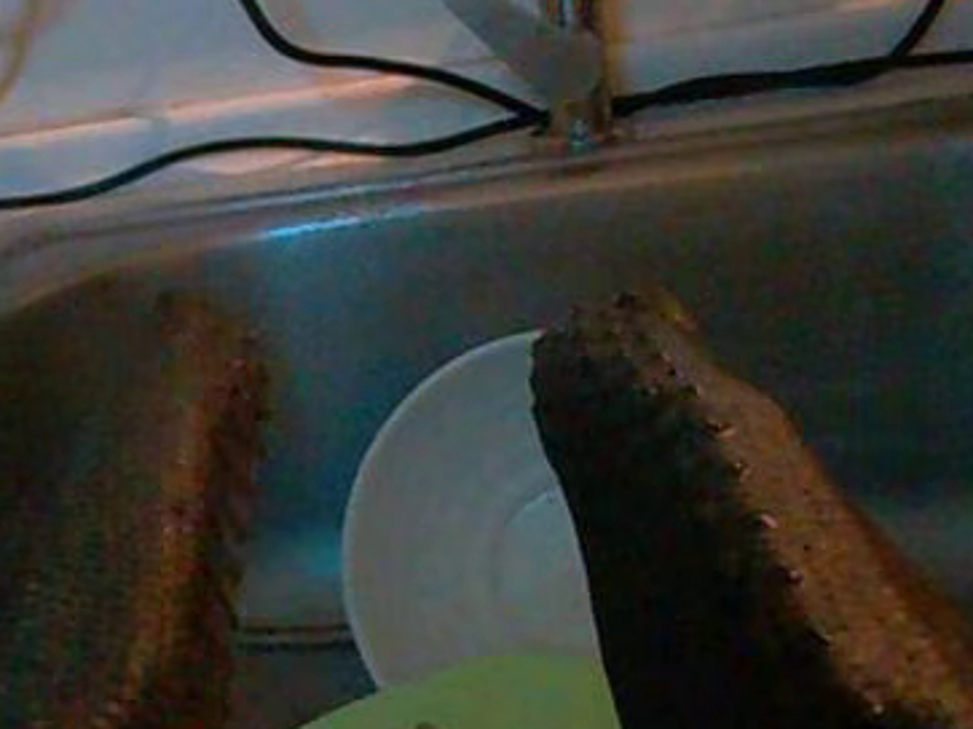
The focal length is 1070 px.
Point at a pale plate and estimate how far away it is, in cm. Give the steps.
Position in the image: (459, 540)
Edge pixels: (423, 384), (478, 654)
Apparent span = sqrt((478 - 423)^2 + (654 - 384)^2) = 276 px
Physical span: about 10.7 cm
Distance = focal length * physical span / apparent span = 1070 * 10.7 / 276 = 41.5 cm
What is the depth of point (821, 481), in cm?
7.0
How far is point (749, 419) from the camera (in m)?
0.076
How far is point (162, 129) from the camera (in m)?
0.551
